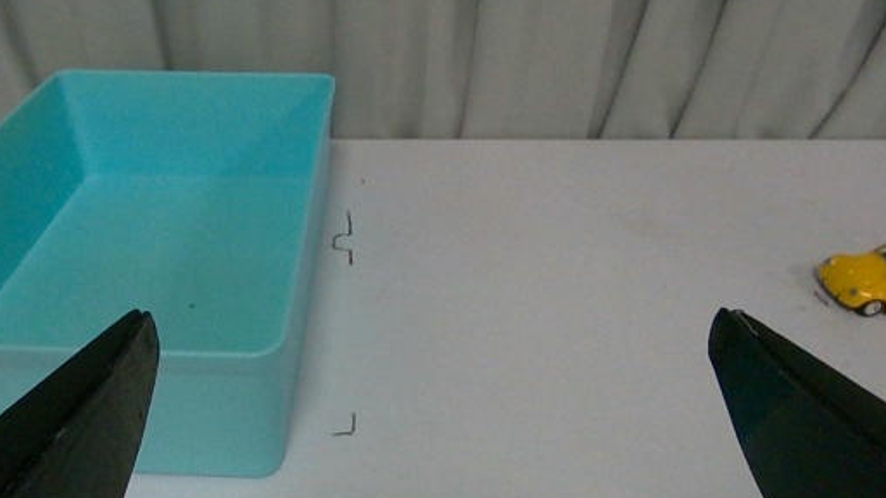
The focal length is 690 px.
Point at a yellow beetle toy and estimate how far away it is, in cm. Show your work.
Position in the image: (874, 275)
Edges: (865, 253), (868, 315)
Span in pixels = sqrt((868 - 865)**2 + (315 - 253)**2) = 62 px
Actual span ~ 4.2 cm
Depth = focal length * actual span / span in pixels = 690 * 4.2 / 62 = 46.7 cm
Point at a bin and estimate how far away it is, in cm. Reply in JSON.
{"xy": [106, 248], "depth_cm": 53.1}
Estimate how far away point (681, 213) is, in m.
0.593
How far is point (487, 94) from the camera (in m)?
0.623
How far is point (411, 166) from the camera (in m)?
0.653
